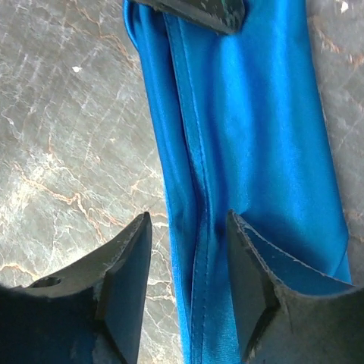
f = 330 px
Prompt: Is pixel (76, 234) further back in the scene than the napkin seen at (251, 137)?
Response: yes

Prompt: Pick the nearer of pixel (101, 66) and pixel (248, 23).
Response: pixel (248, 23)

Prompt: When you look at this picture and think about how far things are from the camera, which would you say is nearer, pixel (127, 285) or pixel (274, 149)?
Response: pixel (127, 285)

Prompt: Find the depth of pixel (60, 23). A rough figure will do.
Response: approximately 21 centimeters

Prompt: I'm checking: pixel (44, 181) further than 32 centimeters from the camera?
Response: no

